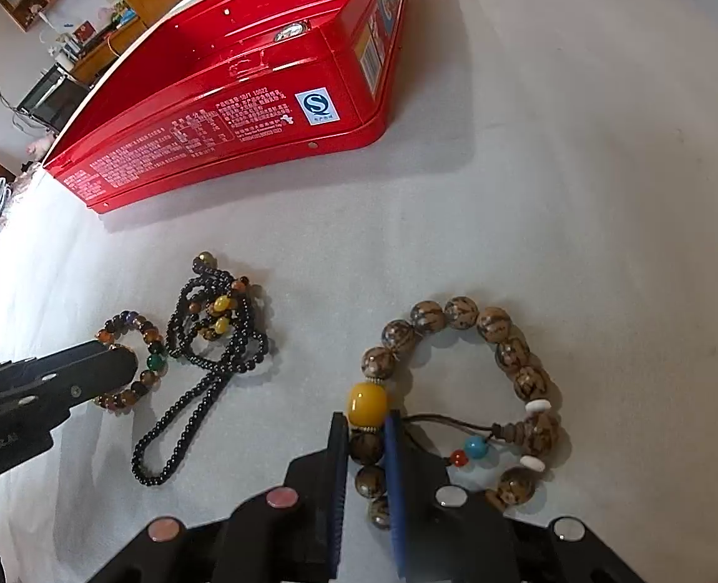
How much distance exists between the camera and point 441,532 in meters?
0.07

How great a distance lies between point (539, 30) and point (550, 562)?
0.955 ft

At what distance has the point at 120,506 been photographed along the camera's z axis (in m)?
0.14

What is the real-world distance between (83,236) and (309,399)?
0.26 meters

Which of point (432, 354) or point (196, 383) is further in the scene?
point (196, 383)

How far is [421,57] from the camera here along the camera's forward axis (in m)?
0.21

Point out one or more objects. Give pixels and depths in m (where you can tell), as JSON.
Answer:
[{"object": "agate bracelet", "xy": [142, 325]}, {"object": "red tin", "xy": [240, 109], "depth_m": 0.165}, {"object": "black necklace", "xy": [216, 347]}, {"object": "wooden bead bracelet", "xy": [490, 322]}, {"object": "worktop", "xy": [645, 234], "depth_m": 0.120}]

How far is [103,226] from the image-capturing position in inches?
9.70

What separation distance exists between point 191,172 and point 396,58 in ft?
0.48

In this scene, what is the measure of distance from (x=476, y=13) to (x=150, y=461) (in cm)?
35.5

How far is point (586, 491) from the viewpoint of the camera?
0.09m

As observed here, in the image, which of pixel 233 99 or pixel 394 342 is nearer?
pixel 394 342

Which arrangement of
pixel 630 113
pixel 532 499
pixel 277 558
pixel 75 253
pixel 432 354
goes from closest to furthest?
pixel 277 558 → pixel 532 499 → pixel 432 354 → pixel 630 113 → pixel 75 253

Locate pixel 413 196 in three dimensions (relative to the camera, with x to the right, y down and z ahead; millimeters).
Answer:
(23, -41, 159)

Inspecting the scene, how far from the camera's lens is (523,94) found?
171 millimetres

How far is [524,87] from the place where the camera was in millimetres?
174

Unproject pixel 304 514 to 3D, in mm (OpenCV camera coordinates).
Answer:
(-12, 48, 72)

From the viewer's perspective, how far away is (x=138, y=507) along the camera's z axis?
13.4 centimetres
